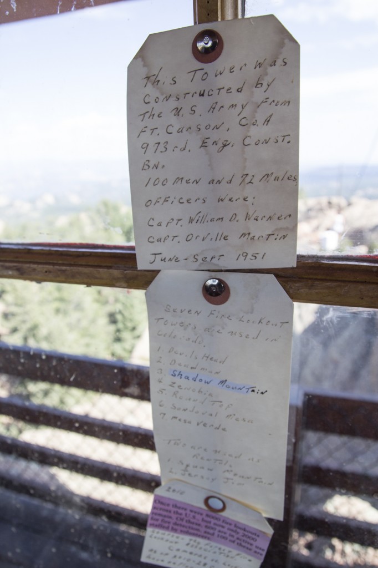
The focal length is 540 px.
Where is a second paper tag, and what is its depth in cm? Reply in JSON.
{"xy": [221, 383], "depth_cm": 27.2}
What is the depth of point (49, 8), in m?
0.273
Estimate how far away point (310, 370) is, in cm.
28.2
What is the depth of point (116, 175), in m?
0.280
